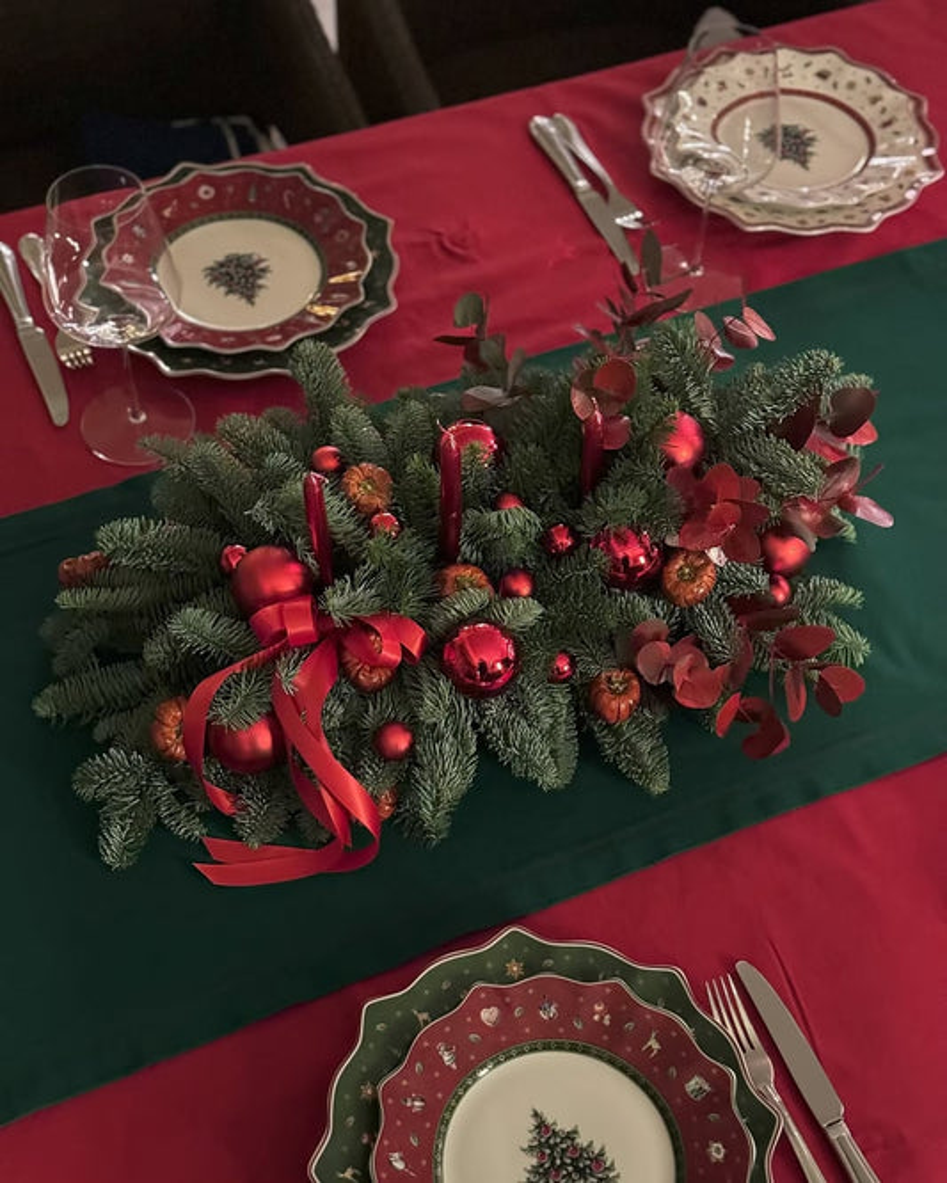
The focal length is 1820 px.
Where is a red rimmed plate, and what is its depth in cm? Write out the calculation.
Position in the image: (560, 1091)
Edges: (382, 1087), (734, 1095)
Span in the image = √((734 − 382)² + (1095 − 1087)²) = 352 px
Real span ≈ 21.9 cm
Distance from the camera = focal length × real span / span in the image = 1820 × 21.9 / 352 = 113.2 cm
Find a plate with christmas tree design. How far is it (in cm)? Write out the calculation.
Position in the image: (256, 265)
Edges: (89, 272), (395, 262)
Span in the image = √((395 − 89)² + (272 − 262)²) = 306 px
Real span ≈ 26.6 cm
Distance from the camera = focal length × real span / span in the image = 1820 × 26.6 / 306 = 158.2 cm
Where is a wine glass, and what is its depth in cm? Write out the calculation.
Position in the image: (114, 301)
Edges: (89, 166), (143, 464)
Span in the image = √((143 − 89)² + (464 − 166)²) = 303 px
Real span ≈ 24.0 cm
Distance from the camera = focal length × real span / span in the image = 1820 × 24.0 / 303 = 144.2 cm
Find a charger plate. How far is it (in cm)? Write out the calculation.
Position in the image: (509, 970)
Edges: (345, 1059), (711, 1020)
Span in the image = √((711 − 345)² + (1059 − 1020)²) = 368 px
Real span ≈ 23.4 cm
Distance from the camera = focal length × real span / span in the image = 1820 × 23.4 / 368 = 115.7 cm
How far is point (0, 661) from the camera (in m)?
1.332
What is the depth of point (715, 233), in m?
1.648
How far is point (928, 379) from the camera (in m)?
1.555
